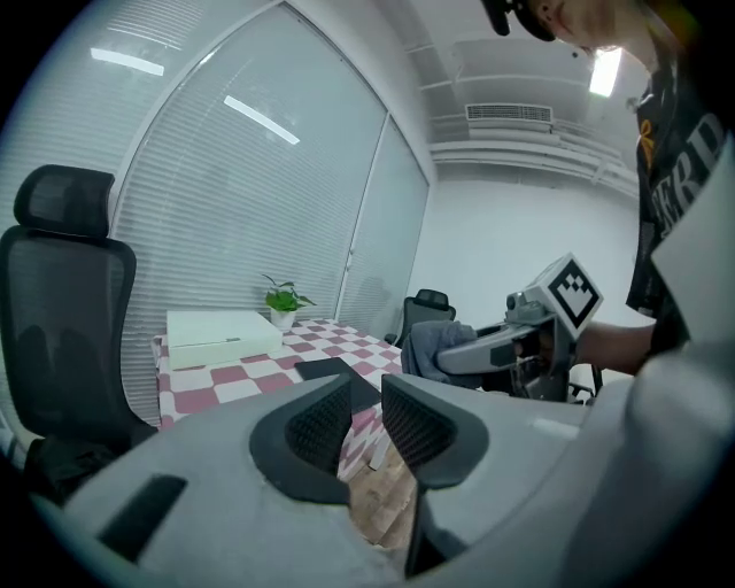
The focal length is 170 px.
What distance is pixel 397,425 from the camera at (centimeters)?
9 cm
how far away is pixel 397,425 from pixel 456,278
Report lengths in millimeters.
2009 mm
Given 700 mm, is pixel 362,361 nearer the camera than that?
Yep
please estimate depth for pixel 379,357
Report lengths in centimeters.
64 cm
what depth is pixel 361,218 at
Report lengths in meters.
1.08 m
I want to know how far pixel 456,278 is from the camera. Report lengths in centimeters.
183 cm
